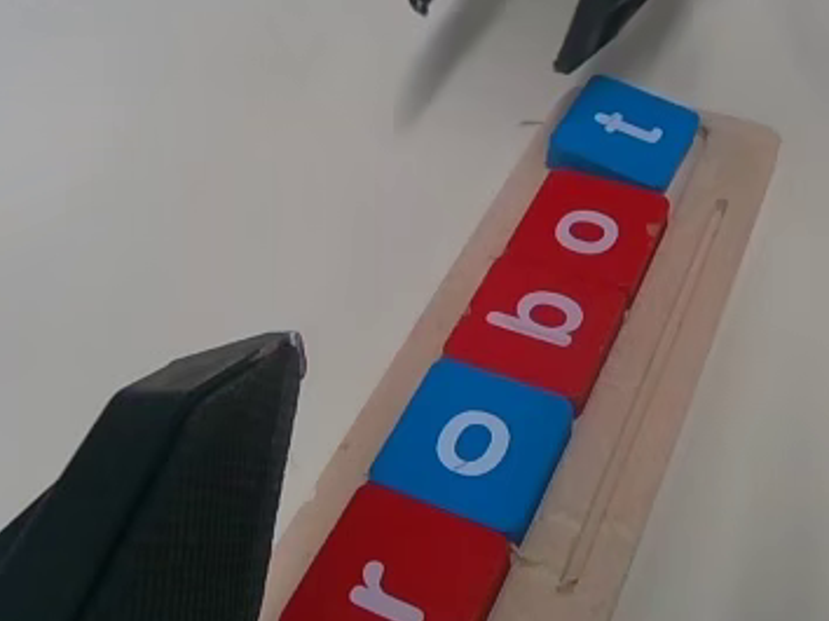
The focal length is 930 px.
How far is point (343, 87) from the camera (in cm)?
25.7
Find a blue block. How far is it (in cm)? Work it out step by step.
Pixel: (478, 439)
Opposite edges: (405, 412), (552, 474)
Size in the image = sqrt((552 - 405)^2 + (474 - 412)^2) = 160 px
Actual size: about 3.1 cm
Distance from the camera = focal length * actual size / size in the image = 930 * 3.1 / 160 = 18.0 cm
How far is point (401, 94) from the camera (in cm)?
25.5
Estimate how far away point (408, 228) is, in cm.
22.4
